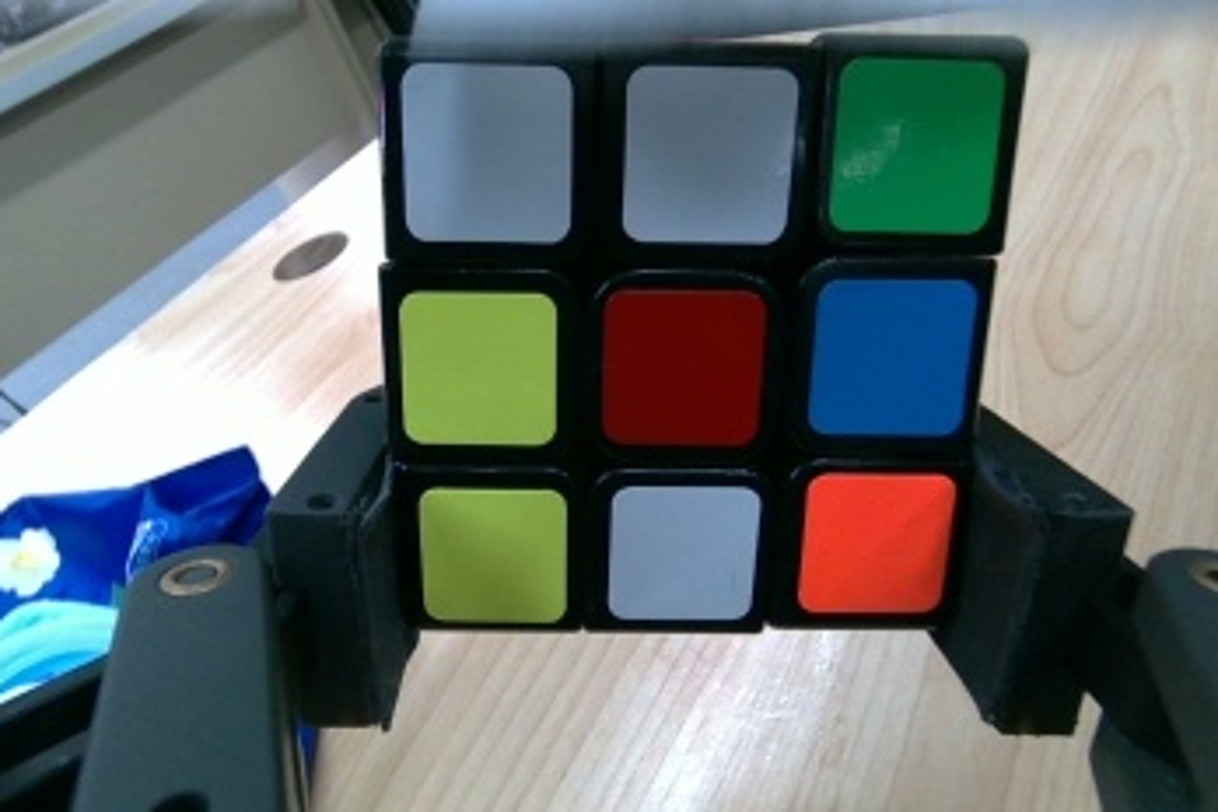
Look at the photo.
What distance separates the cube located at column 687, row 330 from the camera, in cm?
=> Looks like 7.7 cm.
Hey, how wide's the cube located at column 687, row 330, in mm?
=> Looks like 16 mm.
